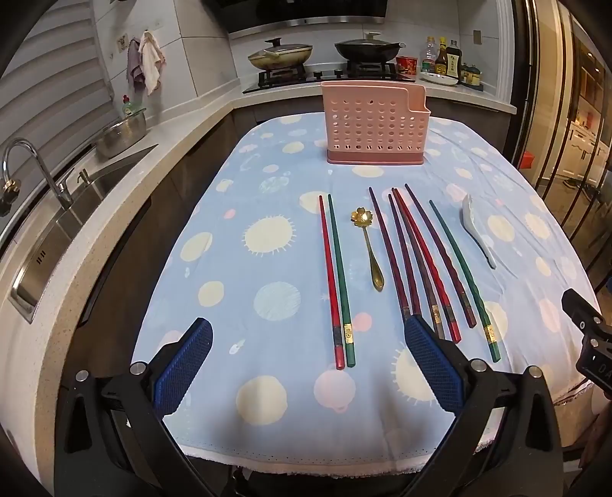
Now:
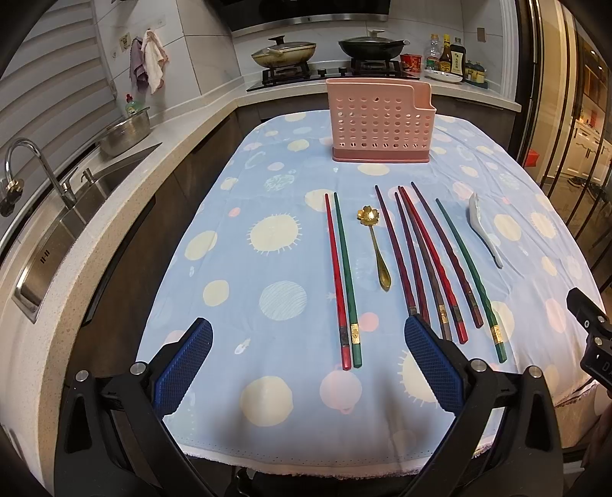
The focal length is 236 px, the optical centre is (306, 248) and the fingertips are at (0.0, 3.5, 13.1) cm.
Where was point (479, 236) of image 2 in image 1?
[473, 237]
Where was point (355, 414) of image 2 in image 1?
[349, 413]
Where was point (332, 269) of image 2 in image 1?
[325, 270]
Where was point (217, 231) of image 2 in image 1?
[212, 232]
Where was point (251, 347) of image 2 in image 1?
[245, 347]
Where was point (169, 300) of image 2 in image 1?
[165, 301]
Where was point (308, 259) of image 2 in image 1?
[302, 261]
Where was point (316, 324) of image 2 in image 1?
[310, 325]
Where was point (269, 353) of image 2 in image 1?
[264, 353]
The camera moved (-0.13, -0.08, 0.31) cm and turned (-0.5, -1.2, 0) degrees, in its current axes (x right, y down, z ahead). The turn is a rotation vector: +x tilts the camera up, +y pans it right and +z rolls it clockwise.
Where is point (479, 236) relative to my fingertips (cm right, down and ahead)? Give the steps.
Same point in image 1: (473, 237)
Lens distortion: too large to triangulate
Estimated depth ≈ 24.8 cm
Right of the camera ≈ 22.7 cm
Down from the camera ≈ -1.5 cm
Offset = (right, down, depth) − fingertips = (22.7, -1.5, 24.8) − (0.0, 3.5, 13.1) = (22.7, -5.0, 11.7) cm
Between the fingers? no
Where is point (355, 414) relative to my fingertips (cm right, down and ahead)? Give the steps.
Same point in image 1: (349, 413)
Lens distortion: too large to triangulate
Estimated depth ≈ 14.9 cm
Right of the camera ≈ 3.8 cm
Down from the camera ≈ 13.2 cm
Offset = (right, down, depth) − fingertips = (3.8, 13.2, 14.9) − (0.0, 3.5, 13.1) = (3.8, 9.7, 1.8) cm
Between the fingers? no
